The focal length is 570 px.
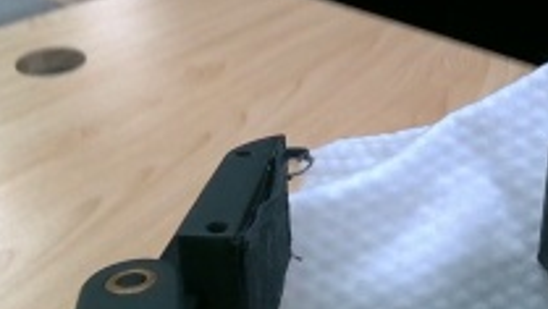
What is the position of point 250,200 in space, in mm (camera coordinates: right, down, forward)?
(-3, 7, 83)

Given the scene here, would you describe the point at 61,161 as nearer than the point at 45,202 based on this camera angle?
No

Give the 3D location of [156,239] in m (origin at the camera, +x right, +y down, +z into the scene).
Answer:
(-0.059, 0.044, 0.302)

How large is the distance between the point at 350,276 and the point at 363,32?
43.3 cm

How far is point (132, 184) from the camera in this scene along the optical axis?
0.340 metres

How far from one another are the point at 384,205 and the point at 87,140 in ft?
0.942

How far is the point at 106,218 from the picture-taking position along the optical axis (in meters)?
0.316

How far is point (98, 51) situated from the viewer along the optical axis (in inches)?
18.95

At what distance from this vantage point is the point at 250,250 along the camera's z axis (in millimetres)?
76

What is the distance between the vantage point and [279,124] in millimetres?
390

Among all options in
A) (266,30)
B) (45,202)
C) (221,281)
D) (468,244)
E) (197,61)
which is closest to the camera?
(221,281)

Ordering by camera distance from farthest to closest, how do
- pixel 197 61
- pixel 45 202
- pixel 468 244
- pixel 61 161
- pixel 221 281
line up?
pixel 197 61
pixel 61 161
pixel 45 202
pixel 468 244
pixel 221 281

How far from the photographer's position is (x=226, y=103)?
413 millimetres

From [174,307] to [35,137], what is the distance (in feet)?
1.123

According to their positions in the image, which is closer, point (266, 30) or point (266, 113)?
point (266, 113)

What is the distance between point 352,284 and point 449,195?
0.027 meters

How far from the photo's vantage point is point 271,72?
0.453 meters

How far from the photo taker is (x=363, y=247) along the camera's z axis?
0.117m

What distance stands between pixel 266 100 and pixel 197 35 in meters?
0.126

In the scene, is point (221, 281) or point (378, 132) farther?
point (378, 132)

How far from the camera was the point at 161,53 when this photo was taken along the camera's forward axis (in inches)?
18.87

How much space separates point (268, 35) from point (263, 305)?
0.445 m

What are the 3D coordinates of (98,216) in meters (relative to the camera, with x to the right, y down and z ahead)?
(-0.091, 0.033, 0.318)
